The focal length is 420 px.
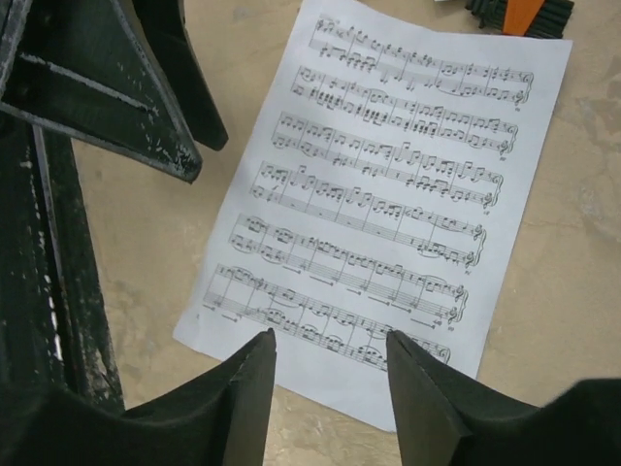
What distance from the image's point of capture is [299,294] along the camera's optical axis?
30.3cm

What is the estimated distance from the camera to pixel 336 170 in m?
0.324

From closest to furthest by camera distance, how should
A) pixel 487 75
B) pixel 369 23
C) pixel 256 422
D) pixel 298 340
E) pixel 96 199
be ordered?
pixel 256 422 < pixel 298 340 < pixel 487 75 < pixel 369 23 < pixel 96 199

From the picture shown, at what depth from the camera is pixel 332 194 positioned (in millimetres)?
319

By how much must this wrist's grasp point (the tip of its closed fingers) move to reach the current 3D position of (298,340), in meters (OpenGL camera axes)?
(-0.015, -0.037, -0.148)

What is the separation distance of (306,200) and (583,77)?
0.748ft

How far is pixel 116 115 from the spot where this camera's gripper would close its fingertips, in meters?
0.136

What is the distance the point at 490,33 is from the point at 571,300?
0.215m

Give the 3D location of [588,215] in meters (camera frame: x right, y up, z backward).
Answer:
(0.190, 0.012, -0.274)

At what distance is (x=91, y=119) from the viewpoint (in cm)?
18.9

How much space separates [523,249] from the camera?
0.278 m

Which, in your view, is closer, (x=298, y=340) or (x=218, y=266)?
(x=298, y=340)

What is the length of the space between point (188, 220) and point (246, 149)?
0.241 ft

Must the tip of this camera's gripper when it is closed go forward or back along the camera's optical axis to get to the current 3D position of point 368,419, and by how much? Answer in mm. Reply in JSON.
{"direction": "forward", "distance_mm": 123}

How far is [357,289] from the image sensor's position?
0.965 ft

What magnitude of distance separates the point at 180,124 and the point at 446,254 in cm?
19.0

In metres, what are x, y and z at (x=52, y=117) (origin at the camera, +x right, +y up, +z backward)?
(-0.107, 0.048, -0.181)

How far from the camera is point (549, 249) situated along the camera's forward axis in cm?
27.4

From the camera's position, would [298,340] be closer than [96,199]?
Yes

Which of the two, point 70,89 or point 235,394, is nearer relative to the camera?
point 235,394

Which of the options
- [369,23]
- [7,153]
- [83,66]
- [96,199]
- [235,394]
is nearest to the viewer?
[235,394]

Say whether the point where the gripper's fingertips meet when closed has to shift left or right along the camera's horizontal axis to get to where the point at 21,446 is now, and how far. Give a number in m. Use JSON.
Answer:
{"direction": "left", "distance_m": 0.029}

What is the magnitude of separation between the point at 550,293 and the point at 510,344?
4.3cm

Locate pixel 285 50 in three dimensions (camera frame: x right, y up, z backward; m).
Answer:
(-0.019, 0.147, -0.343)

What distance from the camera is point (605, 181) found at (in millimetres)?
278

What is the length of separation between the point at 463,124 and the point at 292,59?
145 millimetres

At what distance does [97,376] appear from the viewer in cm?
32.1
